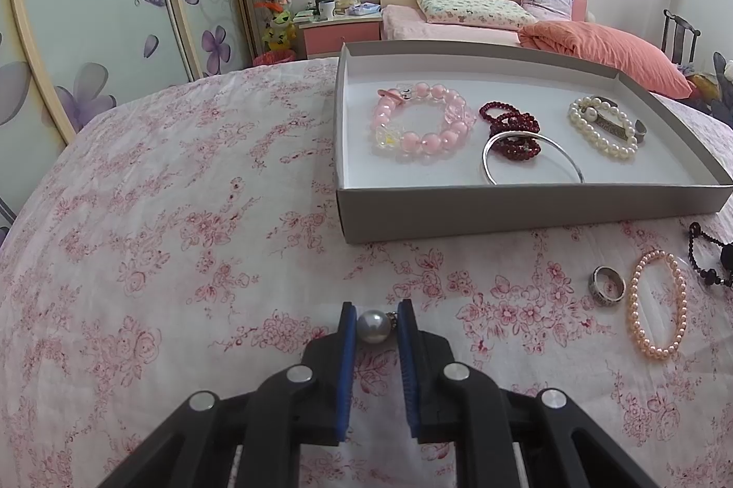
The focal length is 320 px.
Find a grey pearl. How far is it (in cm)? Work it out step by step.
Pixel: (374, 328)
Edges: (374, 309), (374, 344)
Size in pixels = 344 - 309 = 35 px
Actual size ≈ 1.3 cm
Distance from the camera = focal length * actual size / size in pixels = 320 * 1.3 / 35 = 11.9 cm
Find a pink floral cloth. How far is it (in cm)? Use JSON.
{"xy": [177, 257], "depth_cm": 15.2}
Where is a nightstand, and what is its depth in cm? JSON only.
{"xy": [319, 39], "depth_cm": 156.6}
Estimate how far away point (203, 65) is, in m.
1.215
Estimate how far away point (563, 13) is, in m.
1.466
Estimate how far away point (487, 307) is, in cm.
13.1
